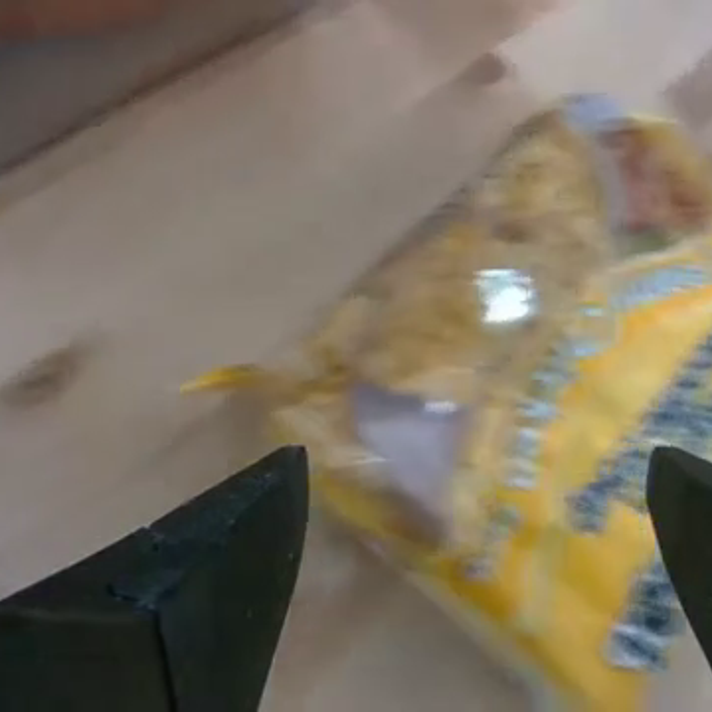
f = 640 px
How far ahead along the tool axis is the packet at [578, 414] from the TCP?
1.0 inches

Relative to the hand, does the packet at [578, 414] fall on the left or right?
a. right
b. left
a

